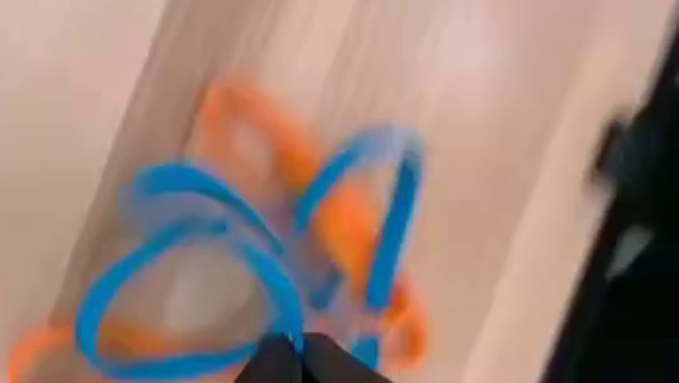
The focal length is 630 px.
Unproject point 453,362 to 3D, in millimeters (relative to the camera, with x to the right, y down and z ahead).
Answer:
(37, 57, 213)

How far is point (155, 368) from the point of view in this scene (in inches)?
5.52

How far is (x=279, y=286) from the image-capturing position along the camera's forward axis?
16.3 centimetres

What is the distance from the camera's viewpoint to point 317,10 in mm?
164

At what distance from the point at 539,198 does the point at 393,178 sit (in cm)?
6.8

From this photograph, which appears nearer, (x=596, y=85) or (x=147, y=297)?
(x=147, y=297)

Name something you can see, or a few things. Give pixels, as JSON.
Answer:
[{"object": "blue rubber band", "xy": [186, 299]}]

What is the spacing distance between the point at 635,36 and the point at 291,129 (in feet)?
0.49

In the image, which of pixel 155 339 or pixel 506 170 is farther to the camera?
pixel 506 170

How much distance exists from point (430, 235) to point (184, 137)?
0.09 m

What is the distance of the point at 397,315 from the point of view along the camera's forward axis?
18.9cm

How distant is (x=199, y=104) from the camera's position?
0.480ft

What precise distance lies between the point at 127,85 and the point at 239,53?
0.03 meters

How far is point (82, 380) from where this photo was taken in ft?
0.43

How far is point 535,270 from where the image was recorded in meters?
0.23

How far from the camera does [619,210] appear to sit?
25.5 cm

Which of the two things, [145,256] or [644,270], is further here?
[644,270]

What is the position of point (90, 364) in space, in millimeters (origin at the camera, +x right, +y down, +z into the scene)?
(-56, 39, 132)
